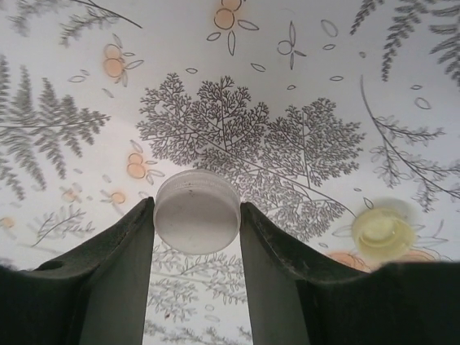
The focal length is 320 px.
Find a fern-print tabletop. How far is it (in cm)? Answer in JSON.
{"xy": [265, 68], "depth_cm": 15.7}
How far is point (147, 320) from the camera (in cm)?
24.8
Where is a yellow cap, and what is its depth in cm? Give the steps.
Pixel: (383, 232)
Endpoints: (356, 247), (407, 222)
Size in the image = sqrt((407 - 356)^2 + (247 - 222)^2) = 57 px
Real size ≈ 3.0 cm
Depth = focal length * real size / size in the image = 320 * 3.0 / 57 = 16.8 cm
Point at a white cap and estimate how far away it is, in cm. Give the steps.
Pixel: (197, 215)
Endpoints: (154, 212), (240, 212)
Size in the image = 240 - 154 = 86 px
Real size ≈ 3.7 cm
Depth = focal length * real size / size in the image = 320 * 3.7 / 86 = 13.8 cm
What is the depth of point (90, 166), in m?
0.194
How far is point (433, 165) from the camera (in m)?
0.167
